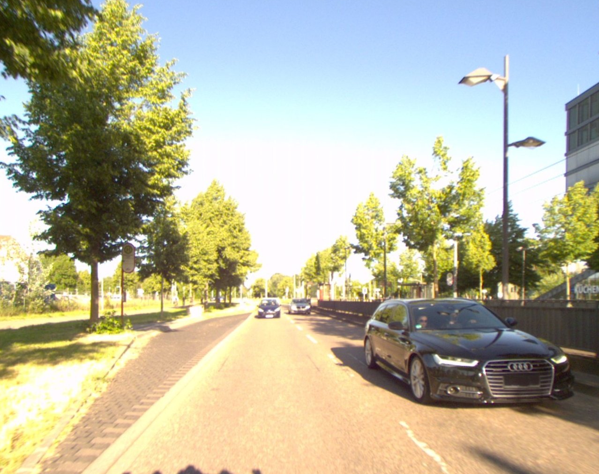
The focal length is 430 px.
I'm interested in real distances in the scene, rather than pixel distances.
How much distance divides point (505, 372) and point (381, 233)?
18081mm

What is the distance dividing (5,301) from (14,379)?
23.5 m

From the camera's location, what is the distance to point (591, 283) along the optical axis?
59.1 metres

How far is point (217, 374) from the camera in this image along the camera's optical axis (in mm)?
8801

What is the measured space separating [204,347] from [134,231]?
5023 mm

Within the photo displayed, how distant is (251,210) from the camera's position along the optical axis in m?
45.0

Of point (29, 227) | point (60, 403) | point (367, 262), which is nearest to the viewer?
point (60, 403)

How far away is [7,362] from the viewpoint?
9.03 m

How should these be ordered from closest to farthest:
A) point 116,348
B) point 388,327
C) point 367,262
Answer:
point 388,327, point 116,348, point 367,262

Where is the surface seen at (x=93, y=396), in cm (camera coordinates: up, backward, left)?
(-238, -591, 313)

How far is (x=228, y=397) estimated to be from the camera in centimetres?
675

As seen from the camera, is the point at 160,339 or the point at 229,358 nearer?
the point at 229,358

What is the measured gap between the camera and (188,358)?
10640 millimetres

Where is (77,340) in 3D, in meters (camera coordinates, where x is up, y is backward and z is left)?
(-3.23, -12.64, 7.08)

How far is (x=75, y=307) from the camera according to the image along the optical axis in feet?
117

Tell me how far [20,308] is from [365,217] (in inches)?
919

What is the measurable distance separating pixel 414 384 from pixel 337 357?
4836 mm

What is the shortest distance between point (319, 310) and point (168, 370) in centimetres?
3082

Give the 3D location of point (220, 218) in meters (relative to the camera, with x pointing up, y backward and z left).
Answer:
(1.70, -43.13, 8.18)

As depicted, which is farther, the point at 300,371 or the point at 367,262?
the point at 367,262

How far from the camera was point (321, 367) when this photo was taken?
945 centimetres

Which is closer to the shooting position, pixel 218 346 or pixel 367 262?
pixel 218 346

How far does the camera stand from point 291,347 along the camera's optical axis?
13136 millimetres
